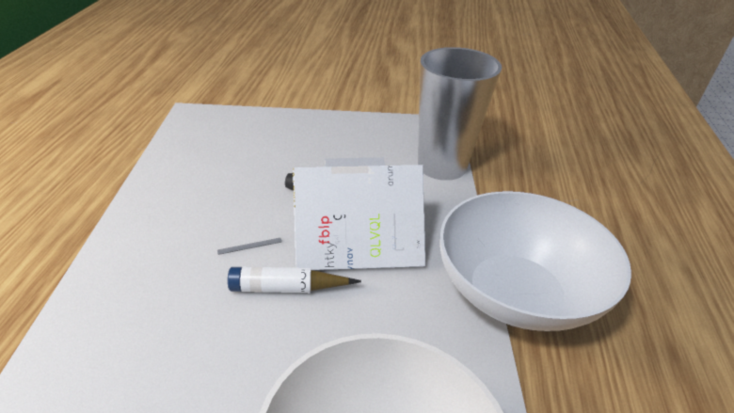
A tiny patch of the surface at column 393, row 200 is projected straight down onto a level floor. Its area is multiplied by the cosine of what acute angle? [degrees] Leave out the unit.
50
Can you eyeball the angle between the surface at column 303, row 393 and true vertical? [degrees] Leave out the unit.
27
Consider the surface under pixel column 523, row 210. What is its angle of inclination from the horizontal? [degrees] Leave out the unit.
67
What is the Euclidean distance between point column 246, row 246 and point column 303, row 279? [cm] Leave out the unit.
6.5
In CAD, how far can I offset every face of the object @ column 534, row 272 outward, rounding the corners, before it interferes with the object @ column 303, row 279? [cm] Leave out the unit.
5.8
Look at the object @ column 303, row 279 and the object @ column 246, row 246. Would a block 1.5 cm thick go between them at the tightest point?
Yes
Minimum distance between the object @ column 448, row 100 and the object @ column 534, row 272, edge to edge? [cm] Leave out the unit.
7.2
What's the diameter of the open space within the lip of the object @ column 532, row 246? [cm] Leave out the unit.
11.5
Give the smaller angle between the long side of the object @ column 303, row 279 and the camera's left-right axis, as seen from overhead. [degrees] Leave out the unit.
2
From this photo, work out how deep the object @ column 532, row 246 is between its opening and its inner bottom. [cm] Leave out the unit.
3.9
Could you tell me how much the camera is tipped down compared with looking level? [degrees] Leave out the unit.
39
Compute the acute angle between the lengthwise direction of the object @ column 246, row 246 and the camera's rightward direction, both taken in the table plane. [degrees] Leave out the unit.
20
